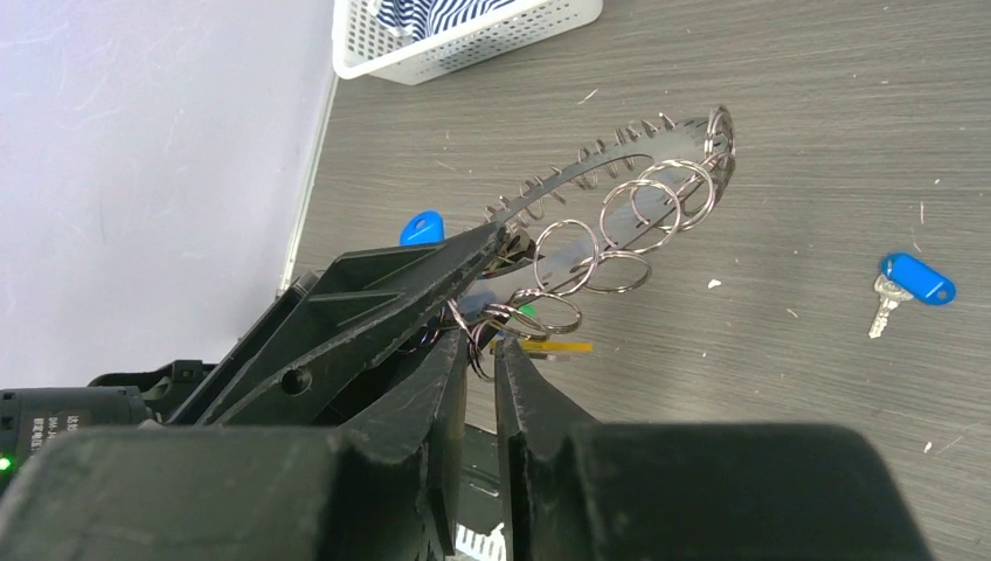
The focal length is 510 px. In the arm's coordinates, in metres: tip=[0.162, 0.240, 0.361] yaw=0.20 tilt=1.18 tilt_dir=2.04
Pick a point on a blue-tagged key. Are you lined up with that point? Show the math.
Blue-tagged key: at (909, 274)
Going straight down, the gripper lands at: (707, 384)
Error right in the image ~ 0.148 m
Error up in the image ~ 0.076 m
Image right, in the arm's axes = (cos(yaw), sin(yaw)) = (cos(0.20), sin(0.20)) = (0.980, 0.199)
Image up, in the arm's axes = (-sin(yaw), cos(yaw)) = (-0.199, 0.980)
Move = error right * image right + error up * image up = 0.148 * (0.980, 0.199) + 0.076 * (-0.199, 0.980) = (0.130, 0.104) m
New position = tip + move = (0.162, 0.240) + (0.130, 0.104) = (0.292, 0.344) m
Distance to move = sqrt(0.130**2 + 0.104**2) = 0.166 m
Lined up (within 0.02 m)? 0.166 >= 0.02, so no
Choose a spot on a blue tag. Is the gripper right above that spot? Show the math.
Blue tag: at (424, 228)
Going straight down, the gripper lands at: (707, 384)
Error right in the image ~ -0.053 m
Error up in the image ~ 0.058 m
Image right, in the arm's axes = (cos(yaw), sin(yaw)) = (cos(0.20), sin(0.20)) = (0.980, 0.199)
Image up, in the arm's axes = (-sin(yaw), cos(yaw)) = (-0.199, 0.980)
Move = error right * image right + error up * image up = -0.053 * (0.980, 0.199) + 0.058 * (-0.199, 0.980) = (-0.063, 0.046) m
New position = tip + move = (0.162, 0.240) + (-0.063, 0.046) = (0.099, 0.286) m
Distance to move = sqrt((-0.063)**2 + 0.046**2) = 0.078 m
Lined up (within 0.02 m)? 0.078 >= 0.02, so no
